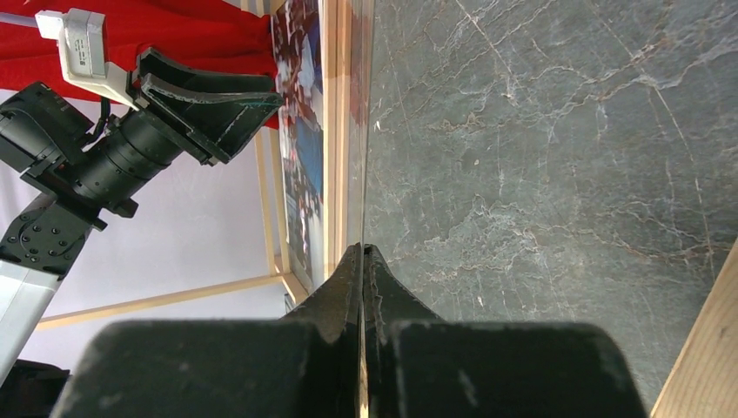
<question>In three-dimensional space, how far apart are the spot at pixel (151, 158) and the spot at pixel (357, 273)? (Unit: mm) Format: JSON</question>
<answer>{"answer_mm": 328}</answer>
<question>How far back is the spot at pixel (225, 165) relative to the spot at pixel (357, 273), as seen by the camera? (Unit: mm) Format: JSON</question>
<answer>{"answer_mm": 670}</answer>
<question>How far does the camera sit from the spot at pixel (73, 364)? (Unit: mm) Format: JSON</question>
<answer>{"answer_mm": 753}</answer>
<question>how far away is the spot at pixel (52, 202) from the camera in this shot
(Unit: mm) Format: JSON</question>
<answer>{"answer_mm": 344}</answer>
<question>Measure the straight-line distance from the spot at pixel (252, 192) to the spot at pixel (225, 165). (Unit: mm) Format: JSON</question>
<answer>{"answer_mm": 79}</answer>
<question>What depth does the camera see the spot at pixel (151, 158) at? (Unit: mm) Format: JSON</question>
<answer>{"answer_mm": 359}</answer>
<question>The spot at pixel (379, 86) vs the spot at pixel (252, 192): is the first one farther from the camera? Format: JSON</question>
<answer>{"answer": false}</answer>
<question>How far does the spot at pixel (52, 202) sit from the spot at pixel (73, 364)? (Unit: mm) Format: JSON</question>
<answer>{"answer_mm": 599}</answer>
